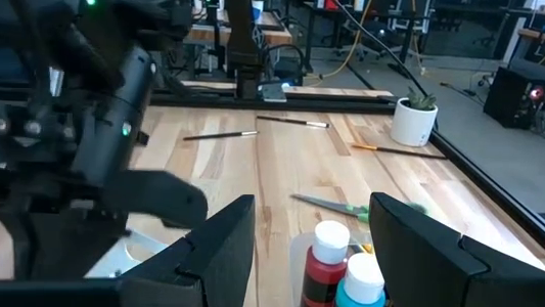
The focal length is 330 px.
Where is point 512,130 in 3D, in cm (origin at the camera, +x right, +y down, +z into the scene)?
(228.7, -21.9, 303.1)

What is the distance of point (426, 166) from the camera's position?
1.848ft

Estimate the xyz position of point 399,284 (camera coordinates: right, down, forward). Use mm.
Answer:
(33, 34, 85)

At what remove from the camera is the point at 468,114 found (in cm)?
334.6

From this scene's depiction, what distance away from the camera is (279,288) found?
32.8 centimetres

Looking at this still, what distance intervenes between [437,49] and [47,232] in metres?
5.54

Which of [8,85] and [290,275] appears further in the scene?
[8,85]

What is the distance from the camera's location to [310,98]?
31.02 inches

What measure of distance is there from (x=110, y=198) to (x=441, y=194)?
0.46 meters

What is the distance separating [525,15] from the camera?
3.31 meters

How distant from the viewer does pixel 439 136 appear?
0.64 meters

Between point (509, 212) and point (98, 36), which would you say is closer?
point (98, 36)

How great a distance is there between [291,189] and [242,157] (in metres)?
0.12

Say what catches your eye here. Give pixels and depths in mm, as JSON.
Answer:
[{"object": "teal bottle", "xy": [359, 293], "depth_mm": 222}, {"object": "red bottle", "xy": [321, 270], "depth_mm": 246}]

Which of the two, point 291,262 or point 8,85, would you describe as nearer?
point 291,262

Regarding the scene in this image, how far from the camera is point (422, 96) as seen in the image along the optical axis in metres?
0.63

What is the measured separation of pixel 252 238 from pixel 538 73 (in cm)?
381.2

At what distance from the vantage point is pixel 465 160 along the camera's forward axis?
55.9 centimetres
